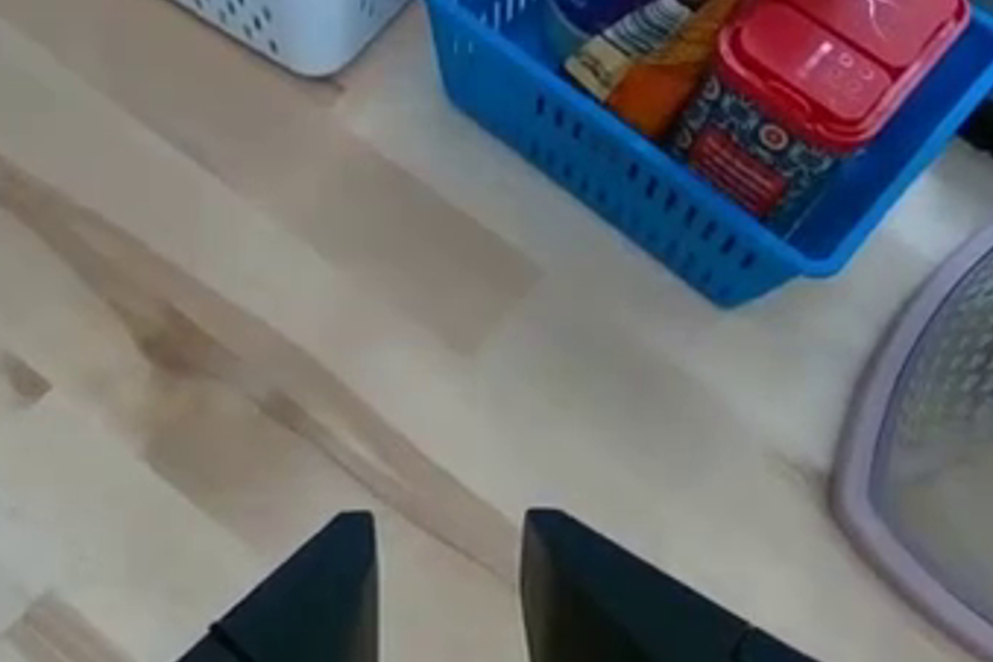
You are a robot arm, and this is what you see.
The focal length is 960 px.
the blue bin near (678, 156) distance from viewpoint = 11.1 inches
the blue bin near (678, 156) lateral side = right
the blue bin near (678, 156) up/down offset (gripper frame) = up 0.9 inches
